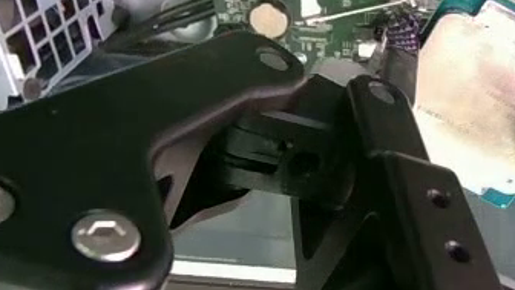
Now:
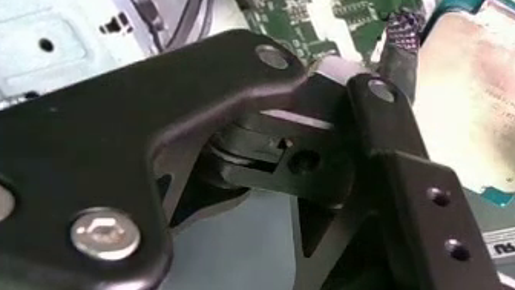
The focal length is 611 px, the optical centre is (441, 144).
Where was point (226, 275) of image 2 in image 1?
hidden
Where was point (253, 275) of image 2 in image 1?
hidden
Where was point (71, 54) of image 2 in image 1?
out of view
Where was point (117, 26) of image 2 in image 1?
out of view
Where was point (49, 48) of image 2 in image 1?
out of view
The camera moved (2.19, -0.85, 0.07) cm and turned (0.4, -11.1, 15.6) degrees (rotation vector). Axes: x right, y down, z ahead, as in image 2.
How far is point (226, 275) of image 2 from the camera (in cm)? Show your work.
Same point in image 1: hidden, so can't triangulate
Depth by eye ~ 28.6 cm
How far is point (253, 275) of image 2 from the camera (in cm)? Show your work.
Same point in image 1: hidden, so can't triangulate
Depth by eye ~ 28.0 cm
